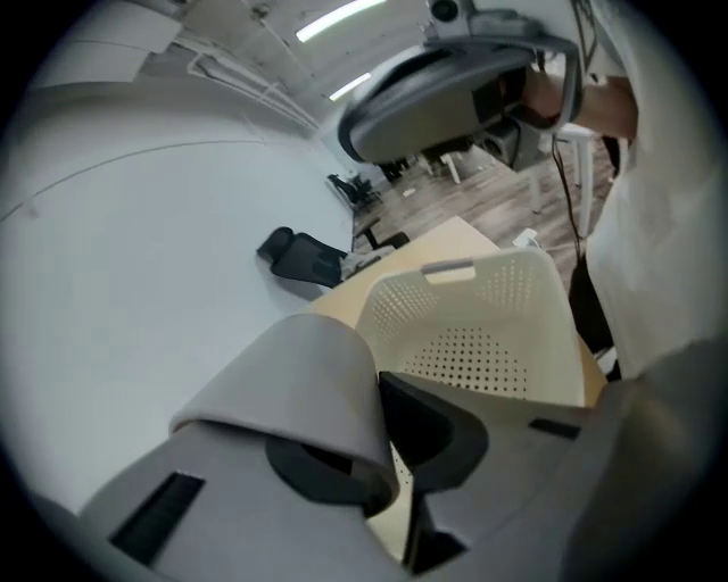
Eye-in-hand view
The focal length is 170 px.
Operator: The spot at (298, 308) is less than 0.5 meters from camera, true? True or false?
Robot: false
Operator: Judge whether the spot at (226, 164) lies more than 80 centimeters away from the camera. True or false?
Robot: true
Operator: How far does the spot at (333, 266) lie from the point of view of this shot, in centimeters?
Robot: 121.6
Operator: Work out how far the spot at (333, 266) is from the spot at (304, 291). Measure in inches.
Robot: 12.3
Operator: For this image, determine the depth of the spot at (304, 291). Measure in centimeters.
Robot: 128.4
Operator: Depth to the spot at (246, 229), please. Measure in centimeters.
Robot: 101.9
